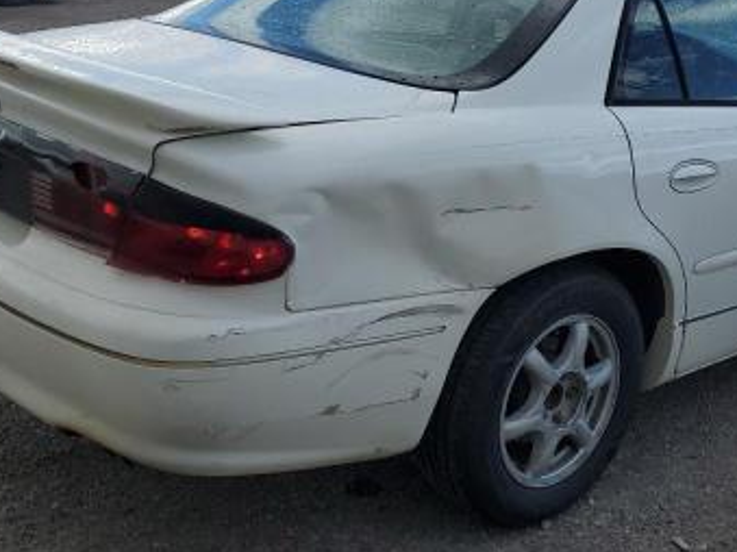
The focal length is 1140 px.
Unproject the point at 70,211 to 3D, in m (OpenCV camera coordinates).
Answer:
(-0.66, -0.14, 2.60)

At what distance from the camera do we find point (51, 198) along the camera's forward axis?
8.71ft

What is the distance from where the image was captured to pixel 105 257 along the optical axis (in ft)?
8.24

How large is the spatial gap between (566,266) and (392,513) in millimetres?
824

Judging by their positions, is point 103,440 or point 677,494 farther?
point 677,494

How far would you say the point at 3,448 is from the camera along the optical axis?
10.9 ft

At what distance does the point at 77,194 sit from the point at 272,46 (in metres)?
0.78

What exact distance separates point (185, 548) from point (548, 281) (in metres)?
1.11

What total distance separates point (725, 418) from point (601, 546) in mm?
1006

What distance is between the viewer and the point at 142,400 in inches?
93.4

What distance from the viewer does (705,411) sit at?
3795 millimetres

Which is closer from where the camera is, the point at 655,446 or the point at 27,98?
the point at 27,98

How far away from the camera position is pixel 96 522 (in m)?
2.98

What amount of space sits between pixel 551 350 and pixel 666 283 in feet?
1.37

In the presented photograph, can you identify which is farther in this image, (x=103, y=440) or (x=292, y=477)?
(x=292, y=477)

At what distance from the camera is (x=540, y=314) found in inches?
108

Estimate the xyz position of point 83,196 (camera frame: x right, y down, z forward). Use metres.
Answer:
(-0.62, -0.17, 2.55)

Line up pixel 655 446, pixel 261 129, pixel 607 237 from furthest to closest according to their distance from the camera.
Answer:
pixel 655 446, pixel 607 237, pixel 261 129

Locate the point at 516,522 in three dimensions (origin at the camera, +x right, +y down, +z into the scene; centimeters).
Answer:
(39, 64, 297)

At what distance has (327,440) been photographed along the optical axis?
253 cm

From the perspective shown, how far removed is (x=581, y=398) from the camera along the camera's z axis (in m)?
3.03

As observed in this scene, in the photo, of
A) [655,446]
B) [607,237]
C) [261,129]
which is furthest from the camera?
[655,446]

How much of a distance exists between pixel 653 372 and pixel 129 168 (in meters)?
1.64
